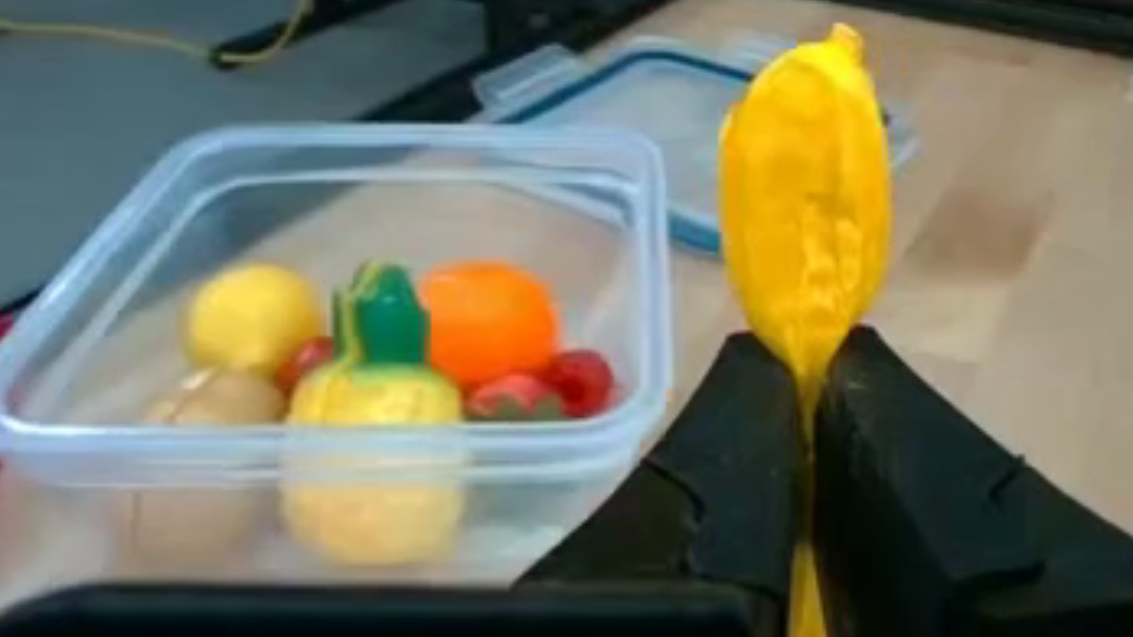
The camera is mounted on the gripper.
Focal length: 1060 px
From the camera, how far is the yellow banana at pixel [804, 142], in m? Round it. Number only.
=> 0.09
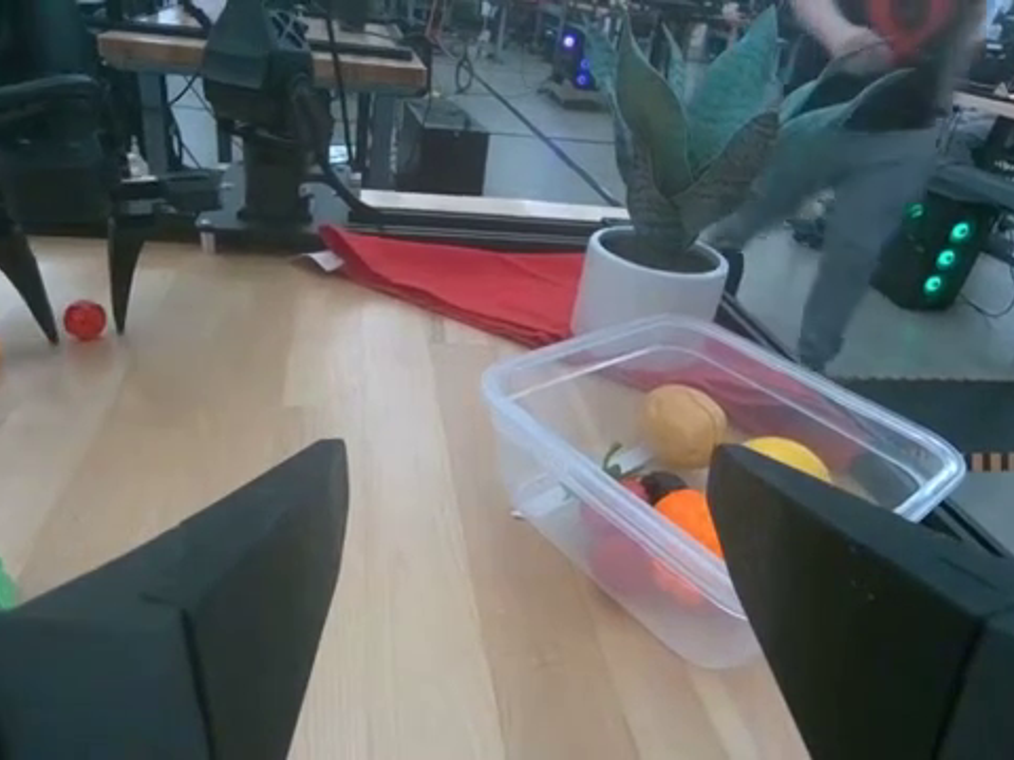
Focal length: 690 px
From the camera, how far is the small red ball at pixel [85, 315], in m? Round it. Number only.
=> 0.43
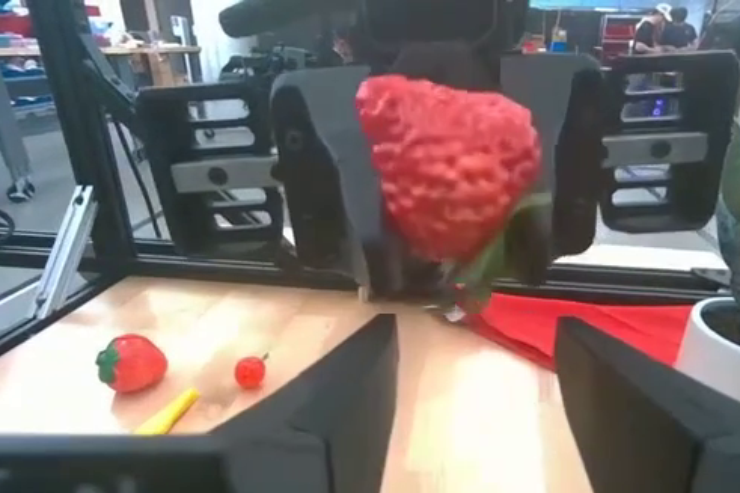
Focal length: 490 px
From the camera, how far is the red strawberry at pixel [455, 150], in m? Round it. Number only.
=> 0.08
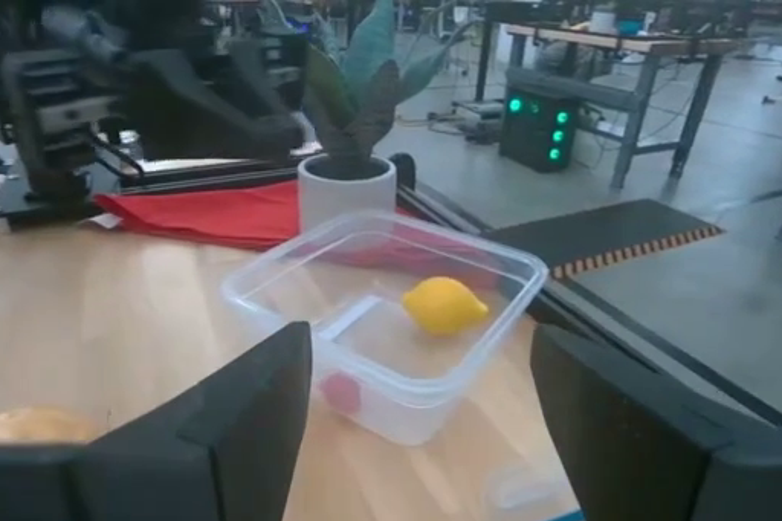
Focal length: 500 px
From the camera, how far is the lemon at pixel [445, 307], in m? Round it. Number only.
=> 0.36
